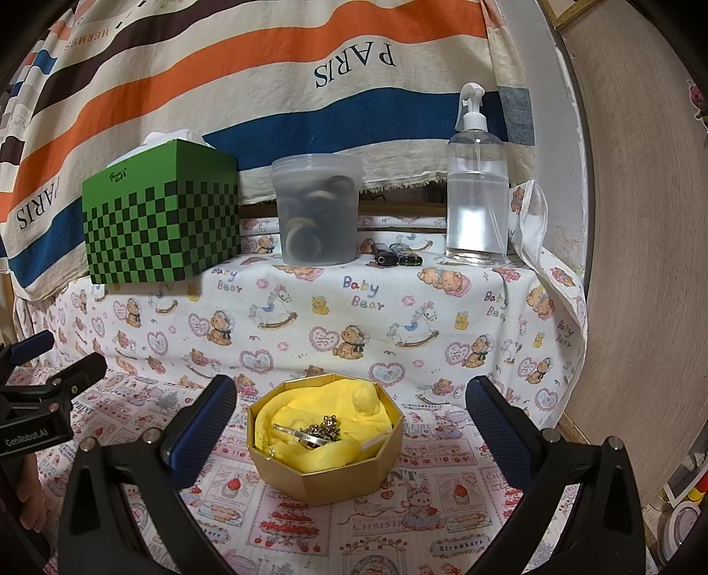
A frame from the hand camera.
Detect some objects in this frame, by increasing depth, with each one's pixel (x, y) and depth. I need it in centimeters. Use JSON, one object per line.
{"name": "green checkered tissue box", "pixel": [168, 211], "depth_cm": 19.3}
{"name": "yellow cloth", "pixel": [362, 416], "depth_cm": 22.3}
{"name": "translucent plastic container", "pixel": [317, 194], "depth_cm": 22.8}
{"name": "clear spray bottle", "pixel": [478, 183], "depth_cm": 24.5}
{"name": "small black object", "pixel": [384, 256], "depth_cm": 24.7}
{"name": "small black object", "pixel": [405, 256], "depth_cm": 24.9}

